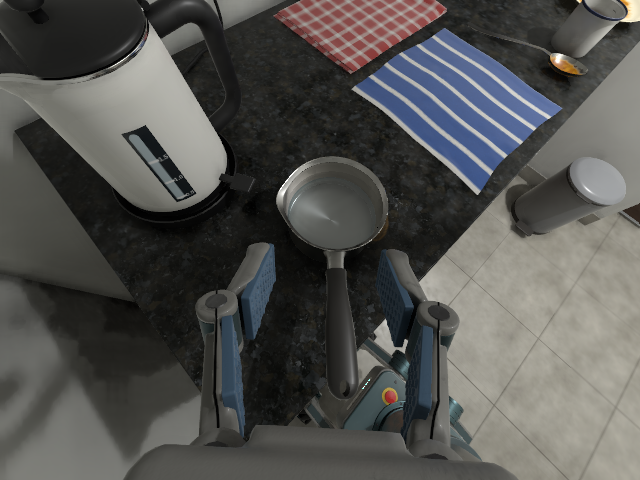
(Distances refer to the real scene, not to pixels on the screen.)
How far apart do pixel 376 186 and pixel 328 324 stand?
0.19m

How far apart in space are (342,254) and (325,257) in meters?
0.02

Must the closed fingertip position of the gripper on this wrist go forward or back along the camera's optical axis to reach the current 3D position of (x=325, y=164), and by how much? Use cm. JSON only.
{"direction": "forward", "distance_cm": 23.0}

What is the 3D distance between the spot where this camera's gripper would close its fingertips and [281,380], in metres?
0.25

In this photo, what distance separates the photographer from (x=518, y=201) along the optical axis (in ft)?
4.80

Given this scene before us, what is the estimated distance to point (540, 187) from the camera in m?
1.33

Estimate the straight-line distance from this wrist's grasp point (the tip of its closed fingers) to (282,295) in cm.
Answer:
23.6

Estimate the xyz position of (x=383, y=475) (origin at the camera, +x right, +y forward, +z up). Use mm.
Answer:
(11, 44, -40)

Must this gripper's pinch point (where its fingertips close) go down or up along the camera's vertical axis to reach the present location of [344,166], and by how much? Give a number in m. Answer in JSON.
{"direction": "up", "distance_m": 0.124}

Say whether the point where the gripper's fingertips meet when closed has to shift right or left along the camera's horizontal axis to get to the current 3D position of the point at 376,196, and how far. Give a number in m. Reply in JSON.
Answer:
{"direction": "right", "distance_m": 0.076}

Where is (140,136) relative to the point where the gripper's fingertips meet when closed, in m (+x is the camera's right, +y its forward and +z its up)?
(-0.178, 0.117, 0.120)

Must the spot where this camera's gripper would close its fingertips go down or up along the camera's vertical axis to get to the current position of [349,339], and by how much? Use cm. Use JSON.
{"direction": "down", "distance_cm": 8.0}

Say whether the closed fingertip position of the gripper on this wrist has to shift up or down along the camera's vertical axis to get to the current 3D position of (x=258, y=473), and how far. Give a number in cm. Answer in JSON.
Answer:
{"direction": "down", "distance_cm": 2.0}

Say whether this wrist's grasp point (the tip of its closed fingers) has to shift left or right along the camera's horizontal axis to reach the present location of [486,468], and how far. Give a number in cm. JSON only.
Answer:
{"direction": "right", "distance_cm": 2.6}

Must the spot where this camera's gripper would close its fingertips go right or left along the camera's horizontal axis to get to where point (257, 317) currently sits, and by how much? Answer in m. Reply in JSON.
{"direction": "left", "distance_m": 0.031}

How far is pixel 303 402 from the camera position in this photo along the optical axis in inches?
12.39

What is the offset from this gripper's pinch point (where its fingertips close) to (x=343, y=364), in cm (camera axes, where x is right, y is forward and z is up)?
(1.9, 11.0, -9.8)

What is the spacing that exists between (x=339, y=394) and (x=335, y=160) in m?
0.28

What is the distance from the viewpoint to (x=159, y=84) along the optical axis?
0.790 feet

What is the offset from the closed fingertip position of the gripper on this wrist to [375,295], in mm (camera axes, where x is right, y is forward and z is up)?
(75, 231, -59)
